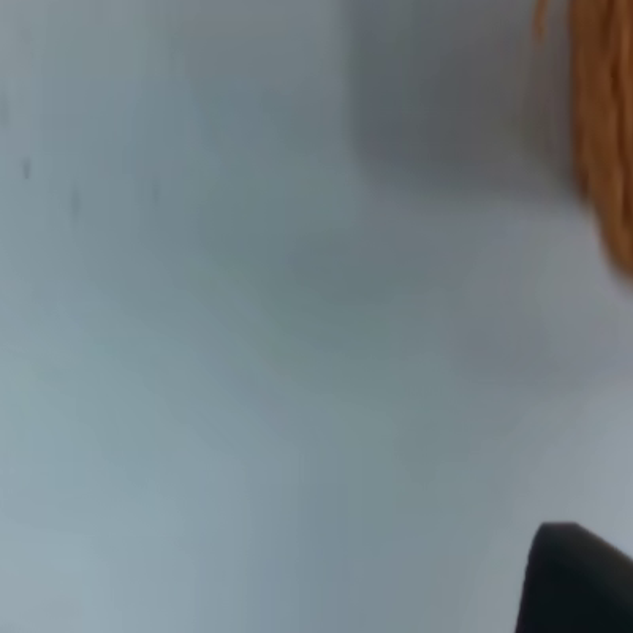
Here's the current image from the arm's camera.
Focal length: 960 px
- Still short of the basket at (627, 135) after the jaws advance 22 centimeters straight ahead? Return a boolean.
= True
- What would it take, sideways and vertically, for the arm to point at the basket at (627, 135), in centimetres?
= right 16.9, up 0.9
